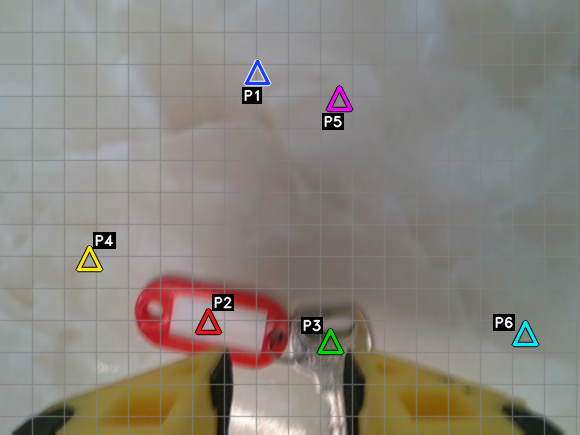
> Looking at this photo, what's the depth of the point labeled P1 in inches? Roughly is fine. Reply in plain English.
The point labeled P1 sits 4 inches from the camera.
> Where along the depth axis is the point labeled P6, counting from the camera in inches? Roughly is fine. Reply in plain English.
The range from the camera to the point labeled P6 is 4 inches.
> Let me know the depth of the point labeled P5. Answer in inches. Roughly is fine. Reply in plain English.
From the viewpoint of this photo, the point labeled P5 is 4 inches away.
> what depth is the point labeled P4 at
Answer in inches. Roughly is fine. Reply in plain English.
Relative to the camera, the point labeled P4 sits at a depth of 5 inches.
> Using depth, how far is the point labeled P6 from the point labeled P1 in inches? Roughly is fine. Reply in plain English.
The actual distance between the point labeled P6 and the point labeled P1 is close to 4 inches.
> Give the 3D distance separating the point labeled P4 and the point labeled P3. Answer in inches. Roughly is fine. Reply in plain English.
Taking depth into account, the point labeled P4 and the point labeled P3 are 3 inches apart.
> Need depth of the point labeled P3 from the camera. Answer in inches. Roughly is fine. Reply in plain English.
The distance between the lens and the point labeled P3 is 5 inches.
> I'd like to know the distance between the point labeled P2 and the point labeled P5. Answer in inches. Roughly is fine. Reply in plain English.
A straight line from the point labeled P2 to the point labeled P5 would be 3 inches long.
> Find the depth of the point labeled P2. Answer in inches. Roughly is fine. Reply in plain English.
Measured from the camera, the point labeled P2 is 5 inches away.
